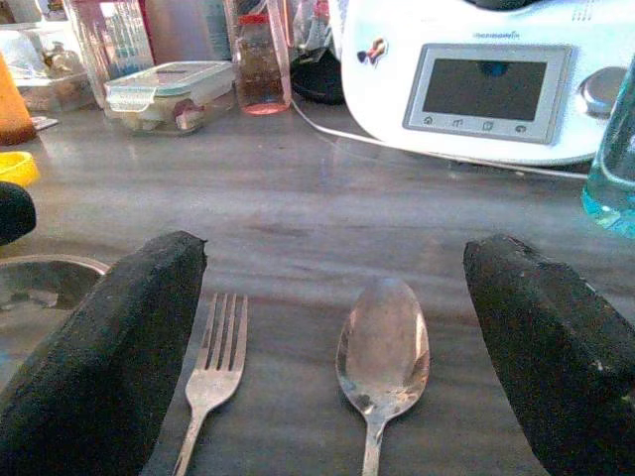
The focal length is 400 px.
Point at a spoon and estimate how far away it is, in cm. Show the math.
Position in the image: (382, 347)
Endpoints: (337, 376), (428, 376)
Span in pixels = 428 − 337 = 91 px
Physical span ≈ 4.0 cm
Distance from the camera = focal length × physical span ÷ span in pixels = 400 × 4.0 ÷ 91 = 17.6 cm
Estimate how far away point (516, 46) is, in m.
0.333
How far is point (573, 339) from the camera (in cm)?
6.1
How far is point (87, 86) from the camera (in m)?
0.627
